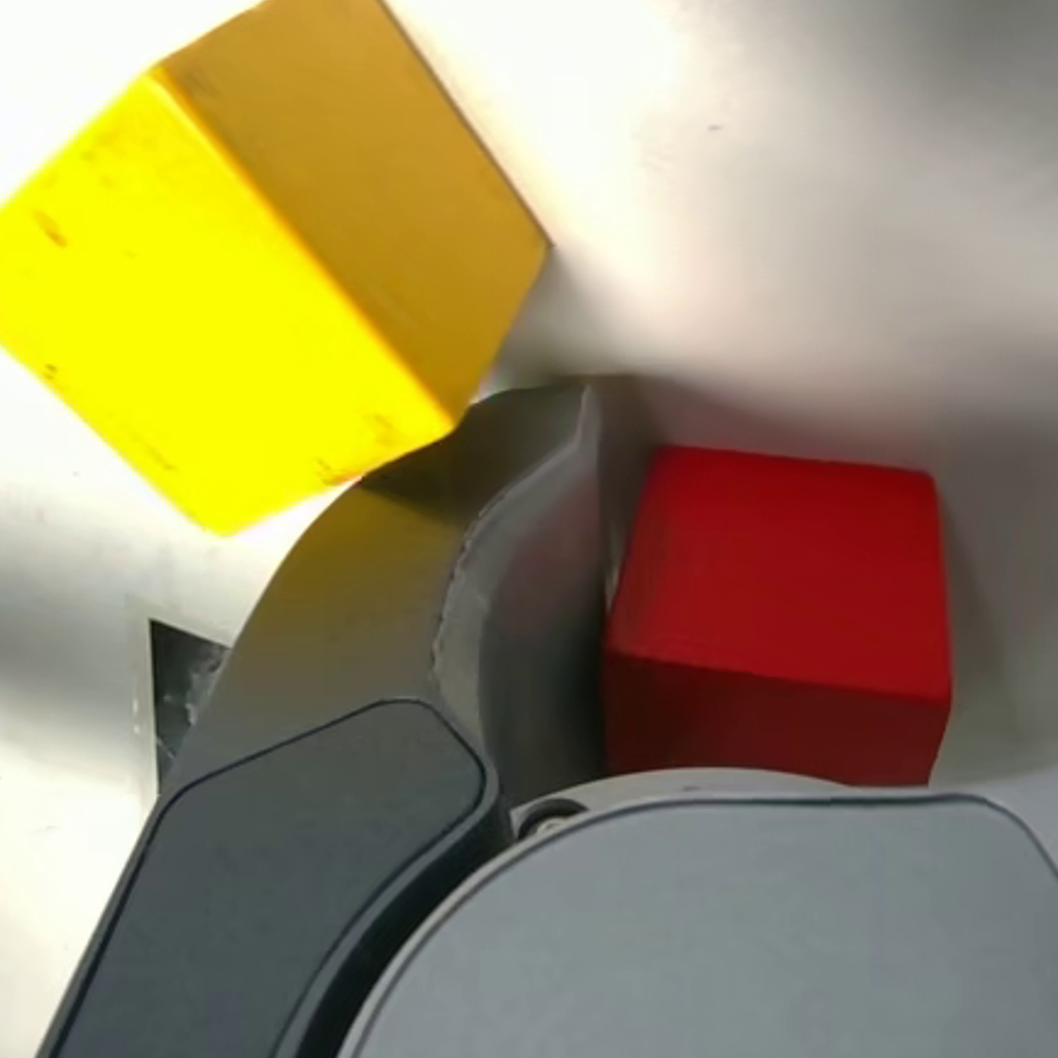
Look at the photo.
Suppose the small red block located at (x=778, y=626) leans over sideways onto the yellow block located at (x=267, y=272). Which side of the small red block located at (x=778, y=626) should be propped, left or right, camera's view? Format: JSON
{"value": "left"}
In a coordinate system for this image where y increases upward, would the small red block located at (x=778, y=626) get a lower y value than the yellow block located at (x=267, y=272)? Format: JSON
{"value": "yes"}
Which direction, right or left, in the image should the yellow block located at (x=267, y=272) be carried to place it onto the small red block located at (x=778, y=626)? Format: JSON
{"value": "right"}
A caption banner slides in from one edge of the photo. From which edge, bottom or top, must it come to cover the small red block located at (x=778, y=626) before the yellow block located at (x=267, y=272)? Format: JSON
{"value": "bottom"}
